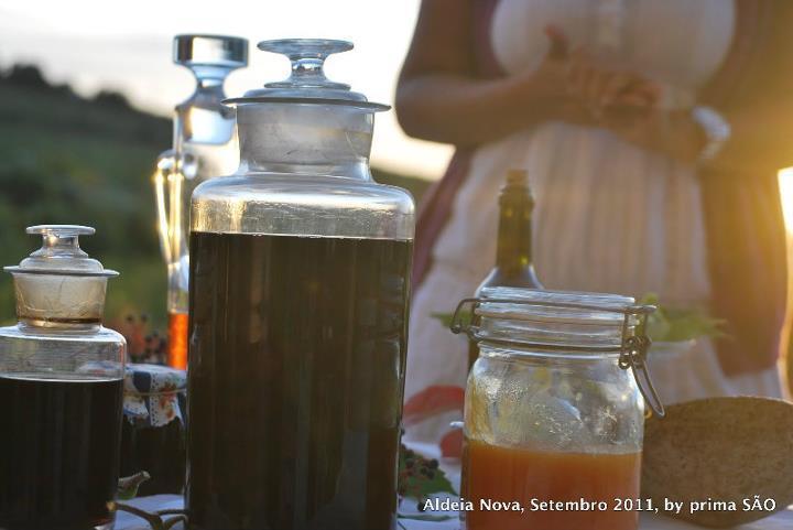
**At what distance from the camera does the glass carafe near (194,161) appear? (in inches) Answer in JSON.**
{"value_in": 51.6}

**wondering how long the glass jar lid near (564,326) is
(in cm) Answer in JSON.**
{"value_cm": 12.4}

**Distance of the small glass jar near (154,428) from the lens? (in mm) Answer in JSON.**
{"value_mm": 1188}

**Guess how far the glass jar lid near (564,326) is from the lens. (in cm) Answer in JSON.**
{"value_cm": 109.1}

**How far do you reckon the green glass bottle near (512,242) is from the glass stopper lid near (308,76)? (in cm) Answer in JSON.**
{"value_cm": 30.8}

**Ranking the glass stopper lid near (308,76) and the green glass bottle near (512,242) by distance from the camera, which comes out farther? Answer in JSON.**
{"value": "green glass bottle"}

